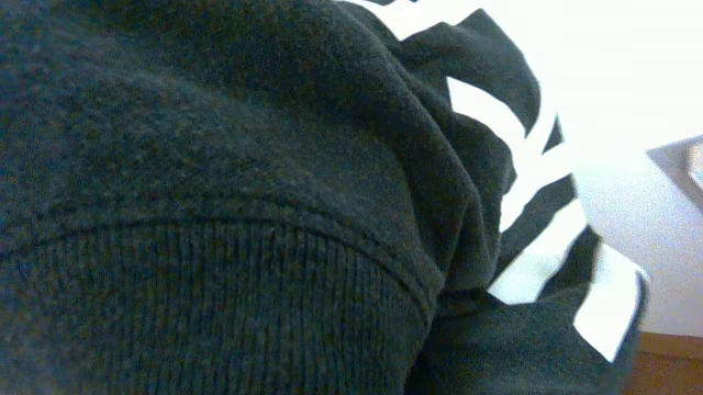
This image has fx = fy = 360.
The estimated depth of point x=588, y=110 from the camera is 197 millimeters.
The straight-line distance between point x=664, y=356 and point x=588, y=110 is 301 millimeters.
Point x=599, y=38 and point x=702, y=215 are 145 millimeters apart.
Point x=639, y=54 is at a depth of 165 millimeters.
